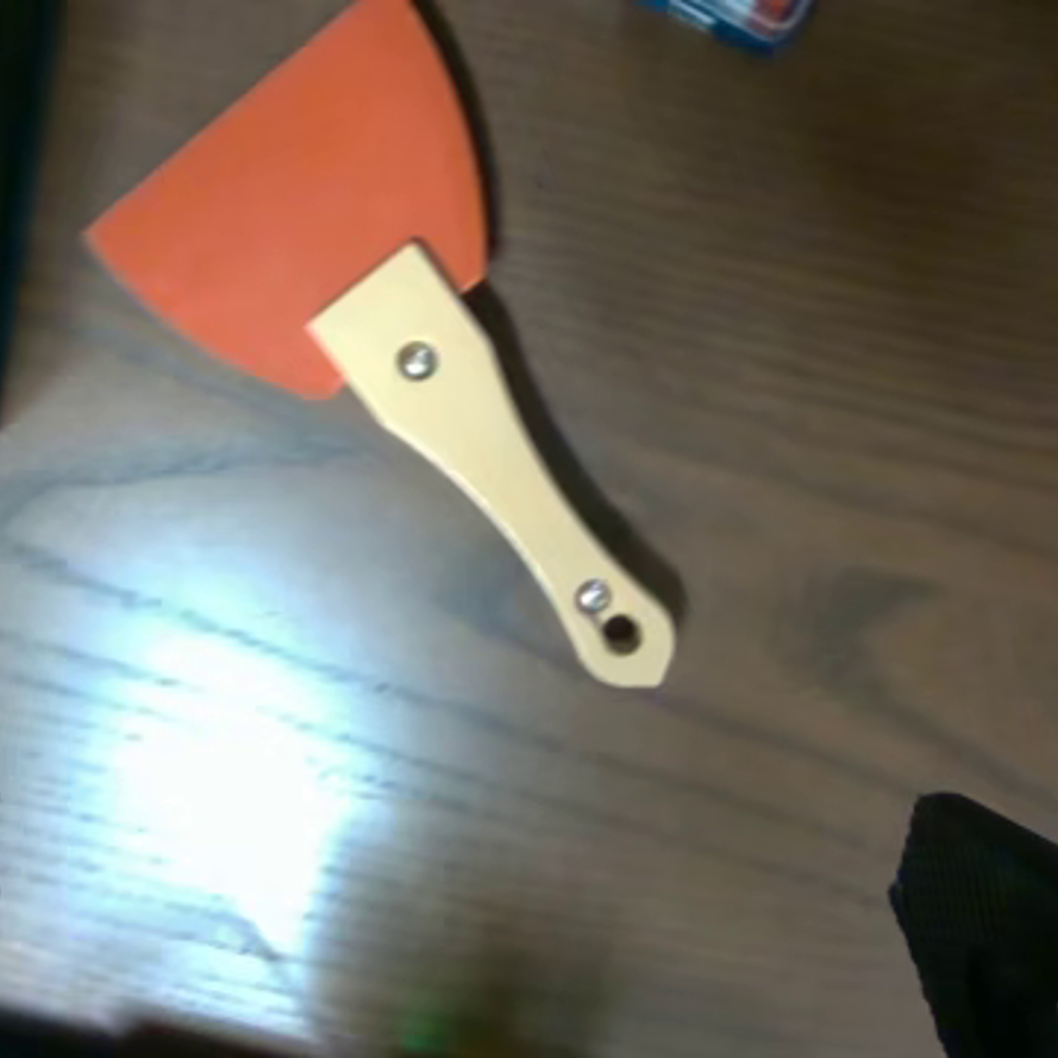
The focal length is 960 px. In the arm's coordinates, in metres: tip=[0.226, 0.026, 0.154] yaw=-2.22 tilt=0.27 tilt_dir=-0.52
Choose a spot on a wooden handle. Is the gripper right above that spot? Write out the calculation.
Wooden handle: at (401, 336)
Where the gripper would land: (460, 554)
Offset right in the image ~ -0.015 m
Offset up in the image ~ 0.058 m
Image right, in the arm's axes = (cos(yaw), sin(yaw)) = (cos(-2.22), sin(-2.22)) = (-0.605, -0.797)
Image up, in the arm's axes = (-sin(yaw), cos(yaw)) = (0.797, -0.605)
Move = offset right * image right + offset up * image up = -0.015 * (-0.605, -0.797) + 0.058 * (0.797, -0.605) = (0.055, -0.023) m
Target = tip + move = (0.226, 0.026) + (0.055, -0.023) = (0.281, 0.003) m
Distance to move = sqrt(0.055**2 + (-0.023)**2) = 0.060 m
Lined up (within 0.02 m)? 0.060 >= 0.02, so no
